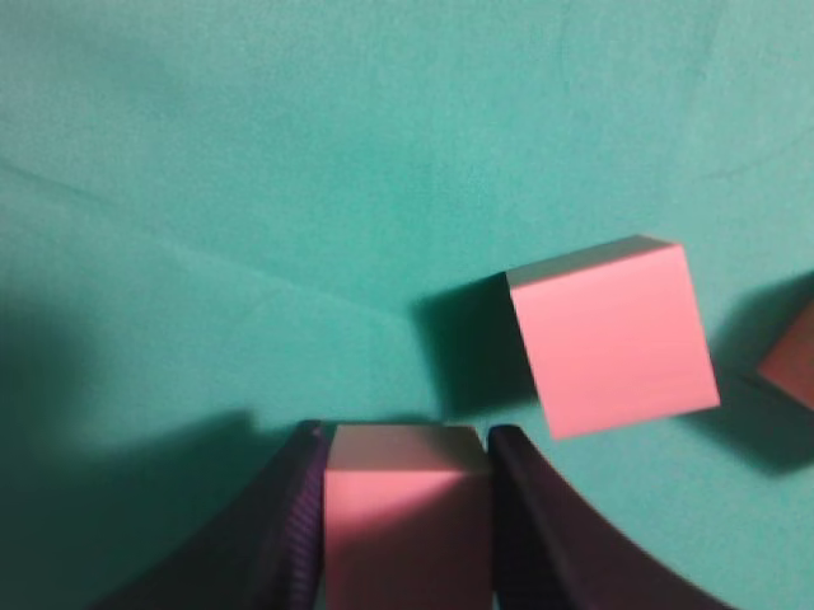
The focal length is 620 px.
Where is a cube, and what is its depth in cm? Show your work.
Pixel: (613, 333)
Edges: (528, 358), (698, 315)
Span in pixels = sqrt((698 - 528)^2 + (358 - 315)^2) = 175 px
Real span: about 3.0 cm
Depth = focal length * real span / span in pixels = 620 * 3.0 / 175 = 10.6 cm
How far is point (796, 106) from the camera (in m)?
0.129
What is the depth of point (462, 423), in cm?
14.9
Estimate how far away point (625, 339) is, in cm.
11.2
